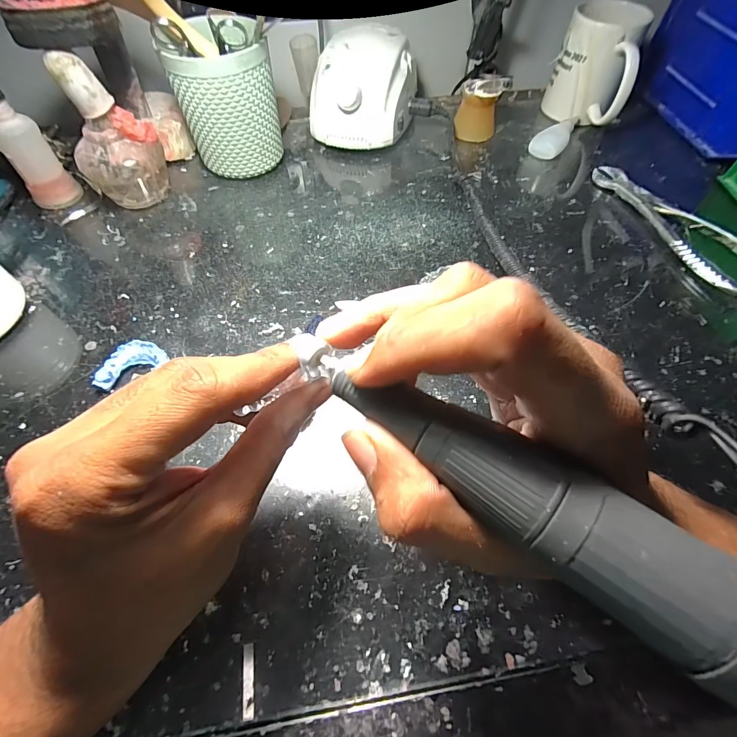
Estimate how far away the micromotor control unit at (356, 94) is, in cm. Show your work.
Edge pixels: (362, 23), (362, 150)
Real size ≈ 14.4 cm
Size in the image = 150 − 23 = 127 px
Focal length ≈ 370 px
Distance = focal length × real size / size in the image = 370 × 14.4 / 127 = 42.0 cm
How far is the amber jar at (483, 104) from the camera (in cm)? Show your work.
Edge pixels: (491, 74), (468, 142)
Real size ≈ 8.3 cm
Size in the image = √((491 − 468)² + (142 − 74)²) = 72 px
Distance = focal length × real size / size in the image = 370 × 8.3 / 72 = 42.7 cm
